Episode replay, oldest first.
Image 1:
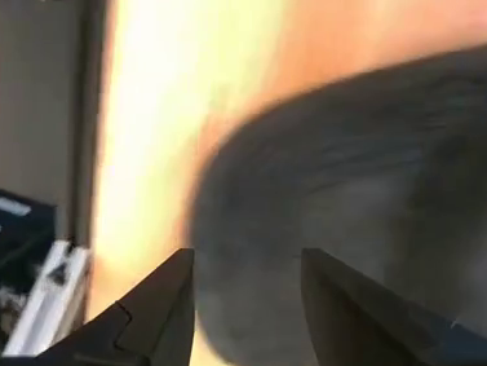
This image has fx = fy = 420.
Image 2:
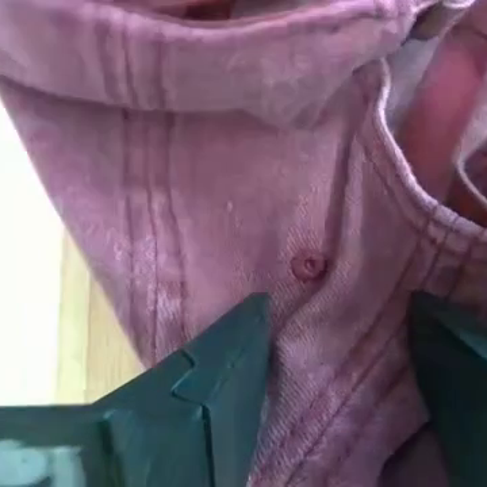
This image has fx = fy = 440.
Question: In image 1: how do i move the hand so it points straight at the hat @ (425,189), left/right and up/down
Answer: You'd go 7.2 cm right and 0.3 cm up.

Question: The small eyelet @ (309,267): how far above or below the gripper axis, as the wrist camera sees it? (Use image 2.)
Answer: Should be 1.3 cm up.

